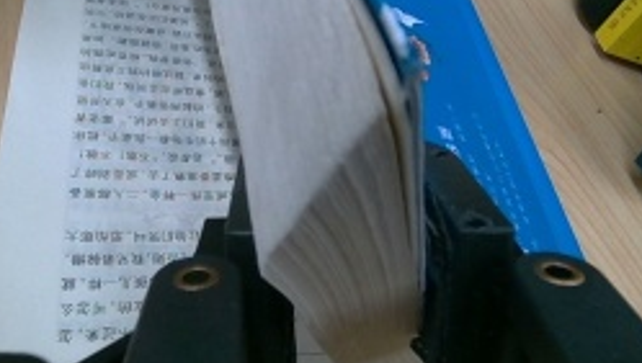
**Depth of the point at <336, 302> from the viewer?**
That's 0.08 m.

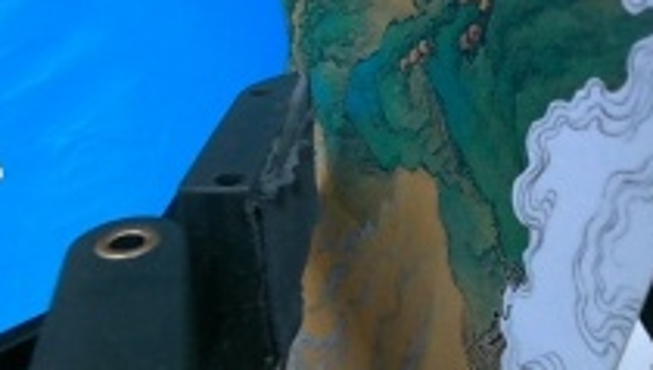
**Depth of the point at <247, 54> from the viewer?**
That's 0.14 m.

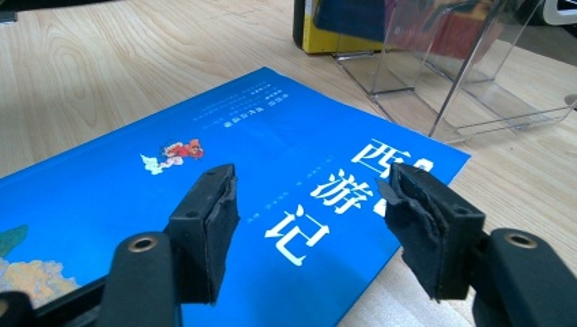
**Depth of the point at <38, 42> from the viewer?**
That's 0.33 m.

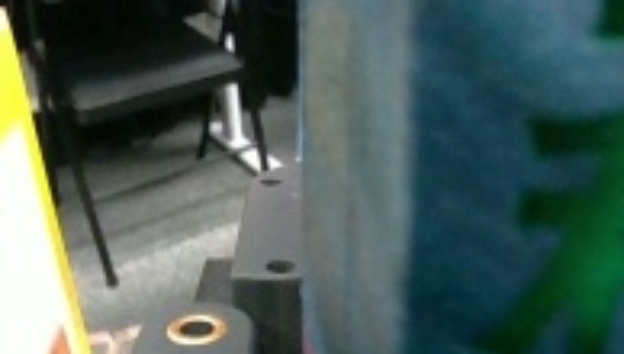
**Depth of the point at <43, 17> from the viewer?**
That's 1.32 m.

